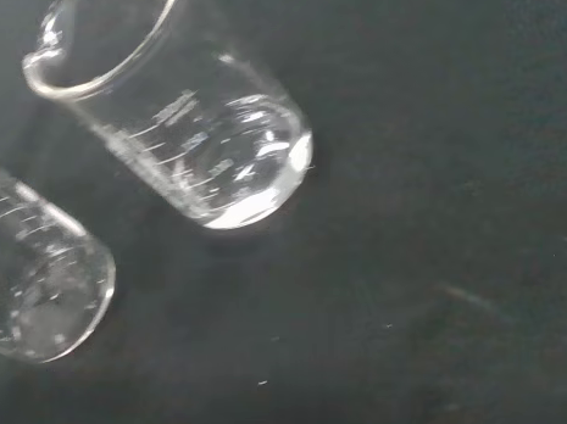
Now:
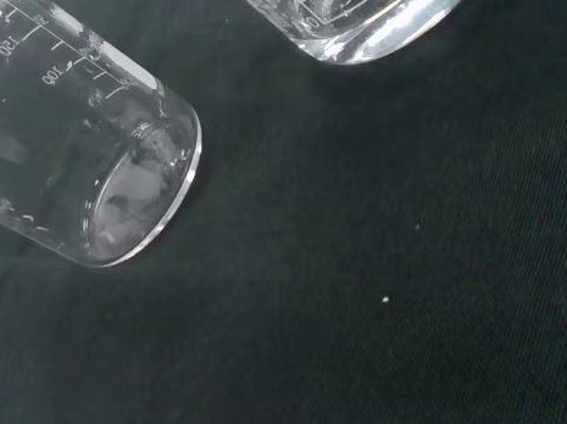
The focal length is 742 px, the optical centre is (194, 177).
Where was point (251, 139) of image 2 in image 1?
[151, 272]
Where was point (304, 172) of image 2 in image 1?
[194, 300]
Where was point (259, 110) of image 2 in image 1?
[154, 251]
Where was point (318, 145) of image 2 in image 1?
[202, 282]
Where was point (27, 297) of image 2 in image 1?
out of view
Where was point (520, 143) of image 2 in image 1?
[323, 295]
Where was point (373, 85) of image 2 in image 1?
[235, 246]
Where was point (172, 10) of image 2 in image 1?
[64, 153]
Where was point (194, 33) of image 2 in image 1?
[89, 178]
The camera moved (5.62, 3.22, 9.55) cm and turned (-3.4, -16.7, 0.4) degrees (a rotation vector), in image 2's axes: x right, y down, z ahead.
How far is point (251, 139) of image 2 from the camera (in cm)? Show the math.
Same point in image 1: (151, 272)
Lens distortion: small
With the camera's turn undone = (151, 272) rotated by (3.4, 16.7, -0.4) degrees = (371, 229)
Disparity in x = 371 - 251 = 120 px
Pixels from centre = 371 - 194 = 177 px
Depth = (focal length × move right - pixels from centre × move ahead) / disparity = (742 × 5.62 - 177 × 9.55) / 120 = (4170.04 - 1690.35) / 120 = 2479.69 / 120 = 20.7 cm
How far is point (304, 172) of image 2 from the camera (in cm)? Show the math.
Same point in image 1: (194, 300)
Lens distortion: small
With the camera's turn undone = (194, 300) rotated by (3.4, 16.7, -0.4) degrees = (416, 258)
Disparity in x = 416 - 304 = 112 px
Pixels from centre = 416 - 194 = 222 px
Depth = (focal length × move right - pixels from centre × move ahead) / disparity = (742 × 5.62 - 222 × 9.55) / 112 = (4170.04 - 2120.1) / 112 = 2049.94 / 112 = 18.3 cm
